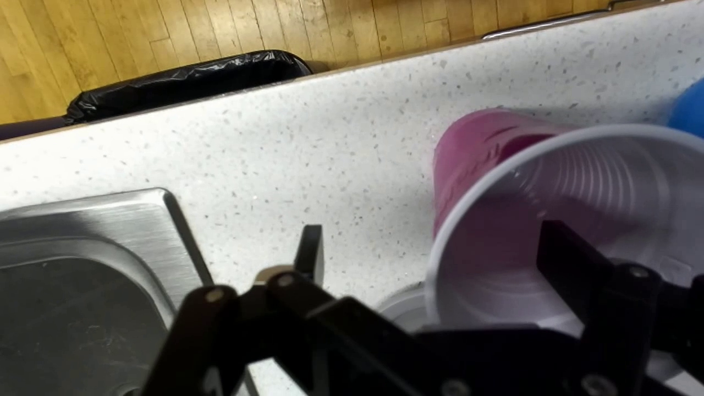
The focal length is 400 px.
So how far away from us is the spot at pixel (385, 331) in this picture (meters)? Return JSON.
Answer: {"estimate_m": 0.089}
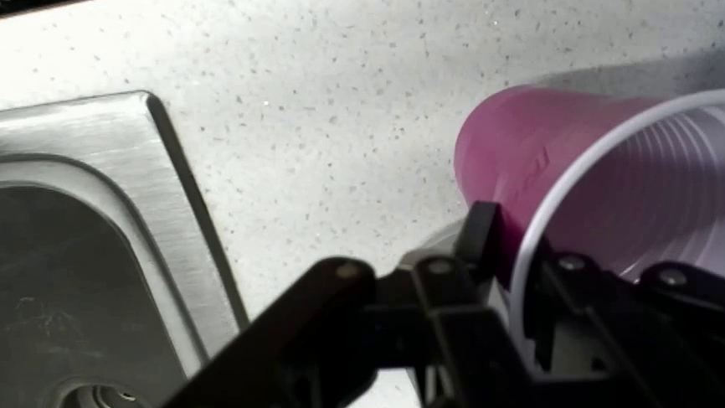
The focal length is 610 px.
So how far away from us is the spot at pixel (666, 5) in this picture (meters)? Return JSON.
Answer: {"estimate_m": 0.251}
